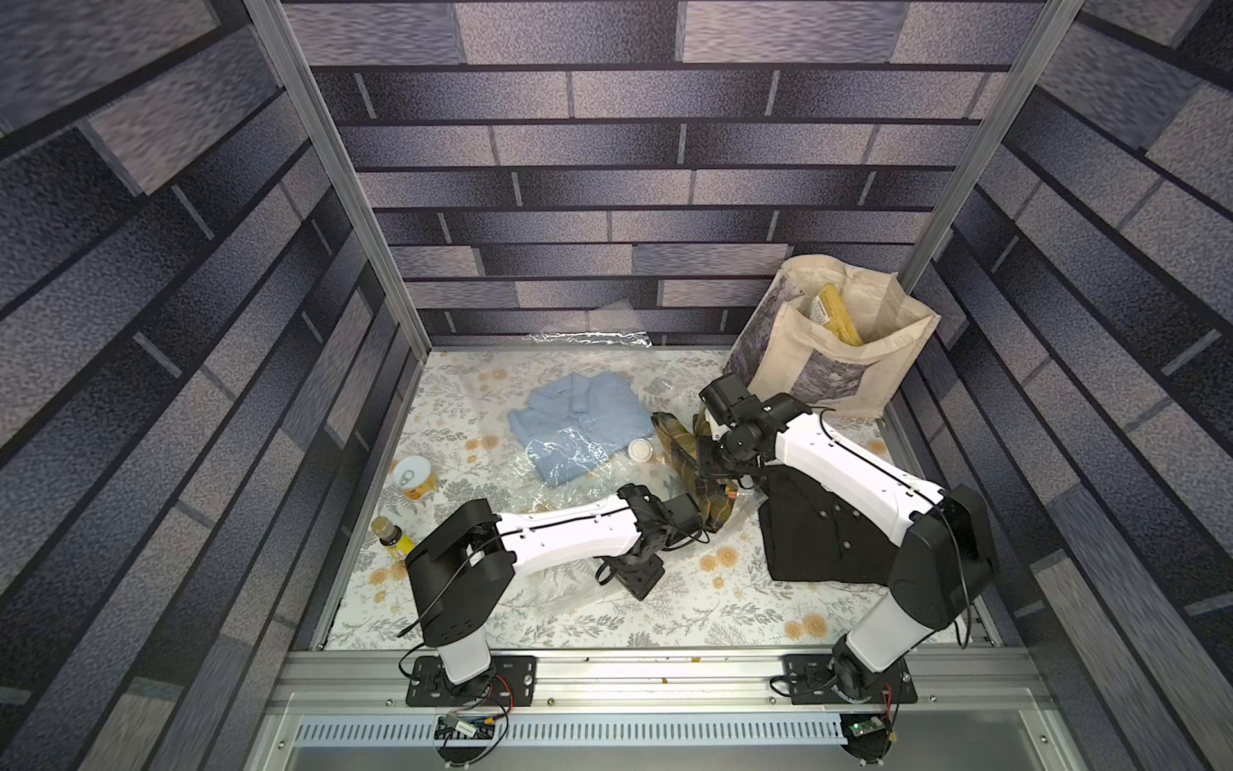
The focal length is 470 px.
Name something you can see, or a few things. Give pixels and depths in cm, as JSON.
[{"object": "white round tape roll", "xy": [411, 473], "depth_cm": 93.4}]
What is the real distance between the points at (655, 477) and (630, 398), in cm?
20.0
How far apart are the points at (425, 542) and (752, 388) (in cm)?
74.8
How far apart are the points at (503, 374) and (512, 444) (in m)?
0.208
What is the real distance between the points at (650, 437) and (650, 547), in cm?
43.7
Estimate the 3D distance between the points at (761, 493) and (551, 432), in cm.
45.8
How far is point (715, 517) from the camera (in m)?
0.827
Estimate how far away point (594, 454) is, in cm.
100.2
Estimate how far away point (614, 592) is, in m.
0.847
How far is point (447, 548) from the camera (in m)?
0.472
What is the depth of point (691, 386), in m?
1.159
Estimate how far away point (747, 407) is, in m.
0.677
